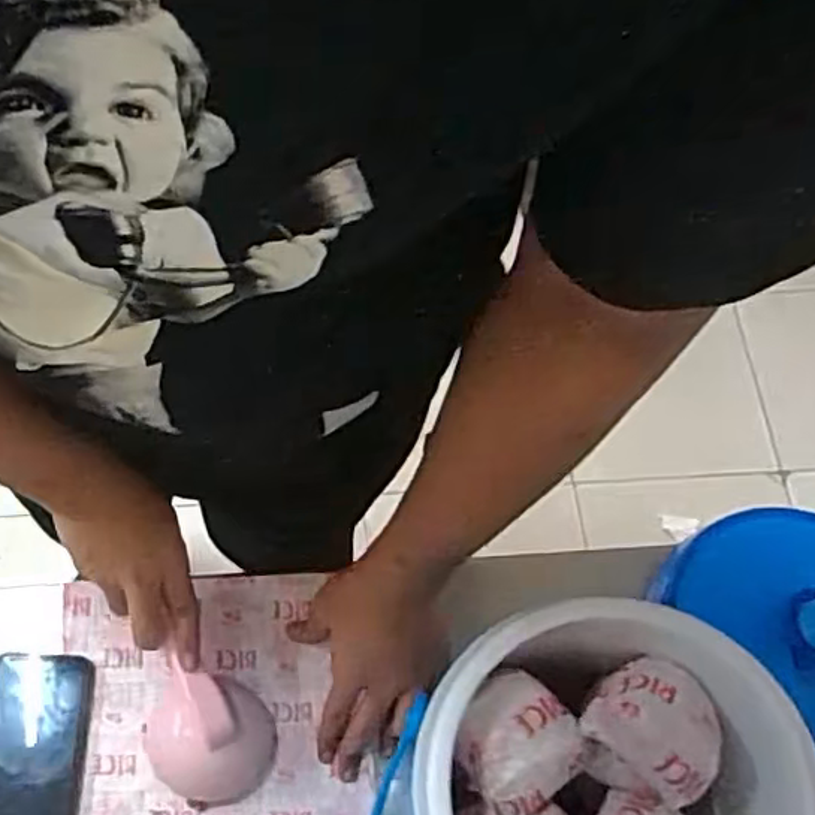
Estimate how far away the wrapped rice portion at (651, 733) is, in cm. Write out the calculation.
Edge pixels: (664, 659), (665, 805)
Real size ≈ 8.5 cm
Size in the image = sqrt((665 - 664)^2 + (805 - 659)^2) = 146 px
Focal length ≈ 870 px
Distance from the camera = focal length * real size / size in the image = 870 * 8.5 / 146 = 50.7 cm
